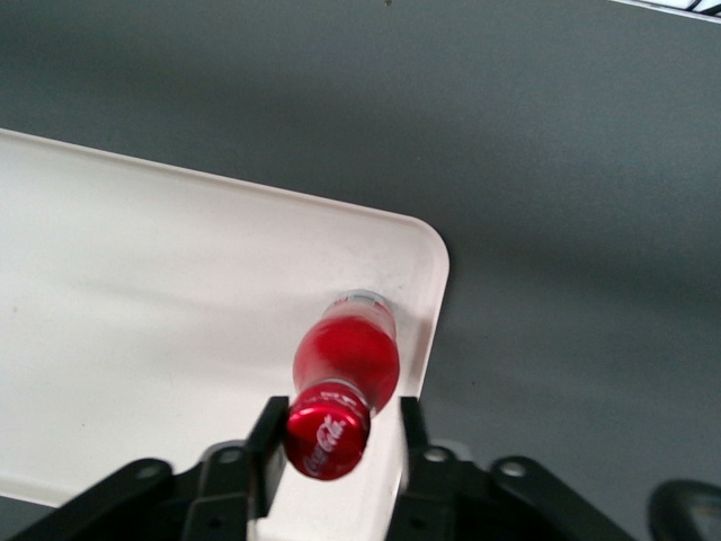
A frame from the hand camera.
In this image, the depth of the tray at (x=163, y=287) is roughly 32 centimetres.
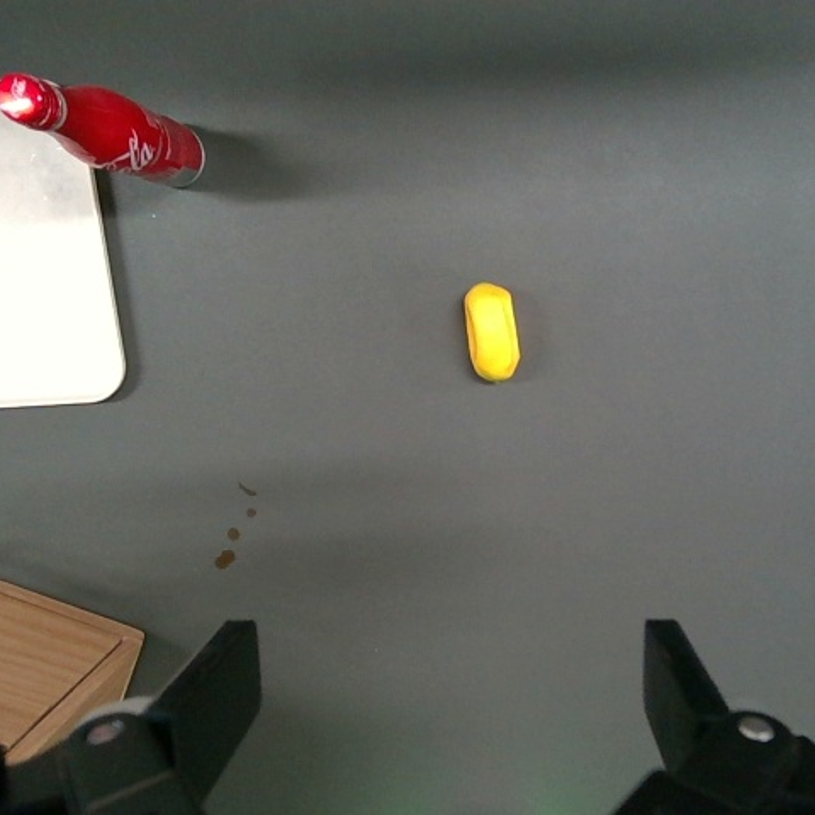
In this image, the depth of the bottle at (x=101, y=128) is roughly 42 centimetres.
